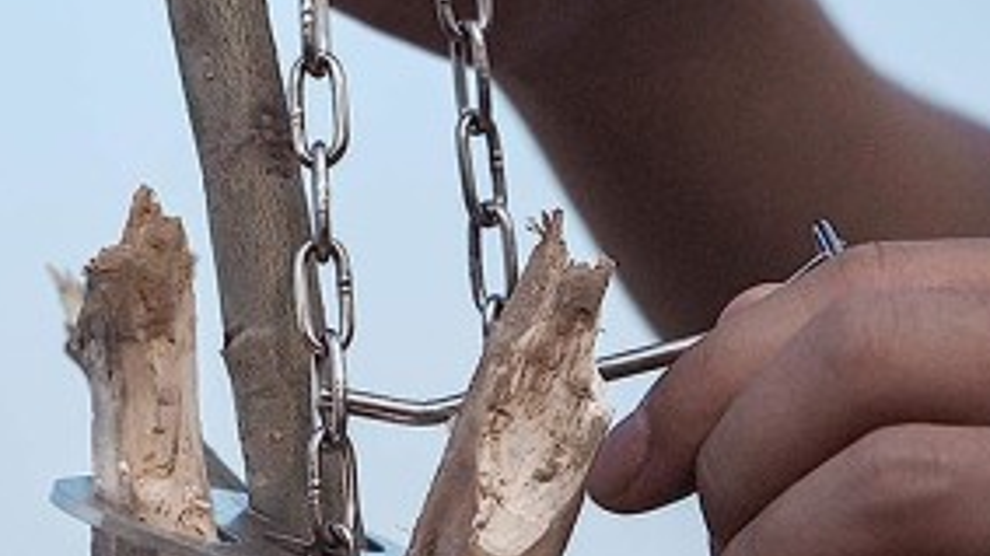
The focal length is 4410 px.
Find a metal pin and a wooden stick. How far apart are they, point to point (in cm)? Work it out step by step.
Metal pin: at (606, 365), depth ≈ 71.2 cm
Wooden stick: at (267, 393), depth ≈ 74.2 cm
Difference in the image plane ≈ 5.6 cm
Depth difference = 74.2 - 71.2 = 3.0 cm
Total distance = sqrt(difference in the image plane^2 + depth difference^2) = sqrt(5.6^2 + 3.0^2) = 6.4 cm
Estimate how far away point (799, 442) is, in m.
0.679
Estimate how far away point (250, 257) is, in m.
0.752
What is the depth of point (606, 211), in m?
1.073
